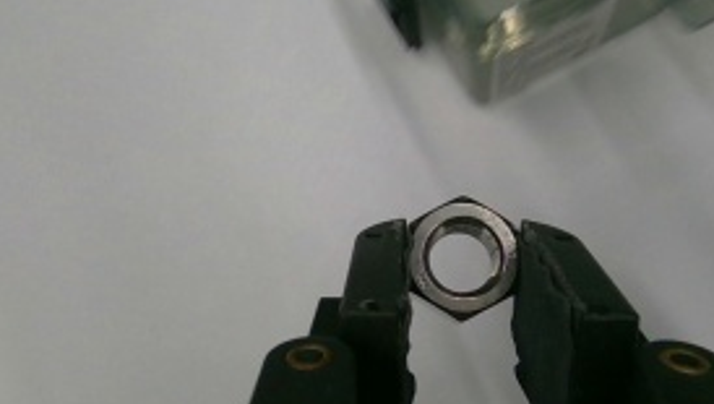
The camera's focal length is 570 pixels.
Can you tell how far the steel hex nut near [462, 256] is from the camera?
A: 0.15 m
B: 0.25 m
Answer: A: 0.15 m
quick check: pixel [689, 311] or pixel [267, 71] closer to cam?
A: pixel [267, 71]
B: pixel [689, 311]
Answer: B: pixel [689, 311]
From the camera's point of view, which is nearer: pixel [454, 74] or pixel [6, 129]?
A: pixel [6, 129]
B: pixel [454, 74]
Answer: B: pixel [454, 74]
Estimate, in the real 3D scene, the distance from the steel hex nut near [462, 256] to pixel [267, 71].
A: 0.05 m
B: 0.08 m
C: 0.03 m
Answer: B: 0.08 m
